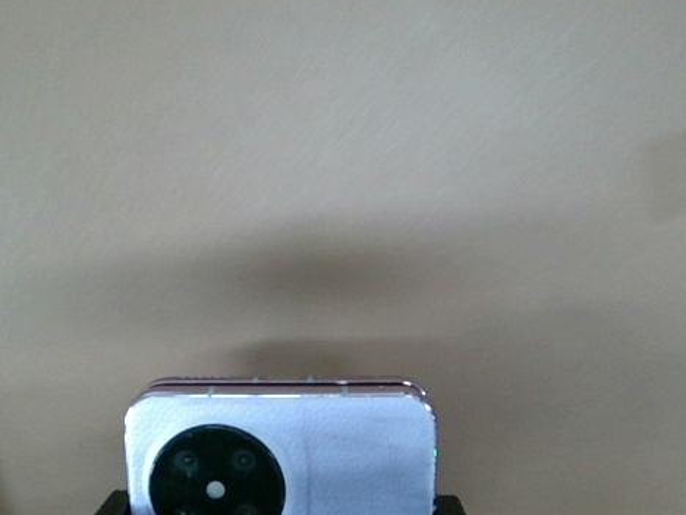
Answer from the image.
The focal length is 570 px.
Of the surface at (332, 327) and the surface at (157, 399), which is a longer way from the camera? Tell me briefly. The surface at (332, 327) is more distant.
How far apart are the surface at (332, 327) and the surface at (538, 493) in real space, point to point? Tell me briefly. They're about 4.2 inches apart.
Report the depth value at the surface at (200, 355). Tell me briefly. Maybe 8.5 inches.
